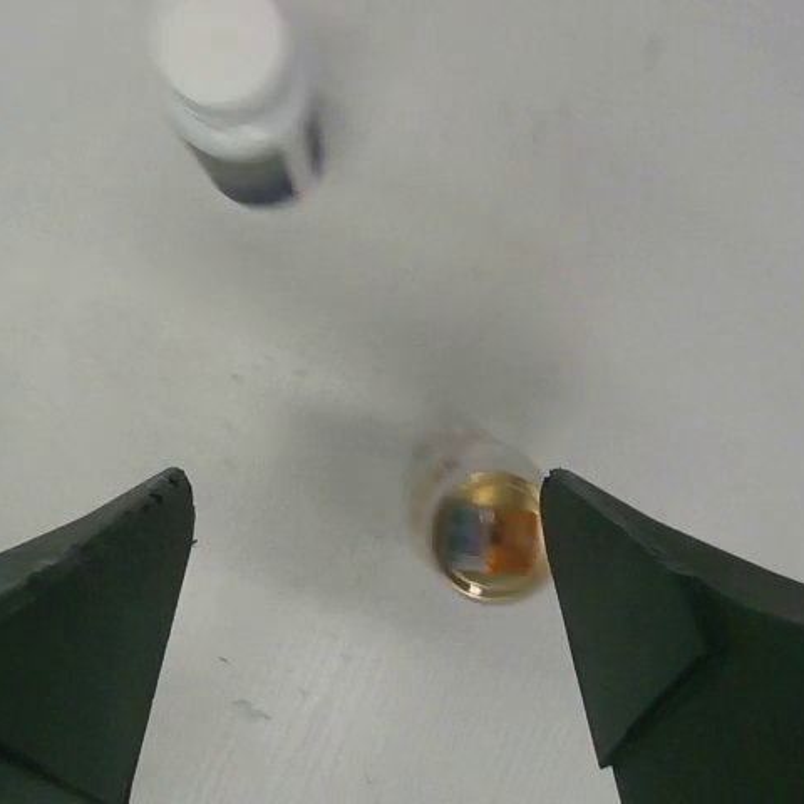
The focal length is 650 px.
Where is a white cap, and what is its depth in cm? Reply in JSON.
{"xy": [221, 51], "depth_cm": 18.8}
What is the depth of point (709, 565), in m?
0.089
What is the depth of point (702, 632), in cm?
7.7
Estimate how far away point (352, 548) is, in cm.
27.5
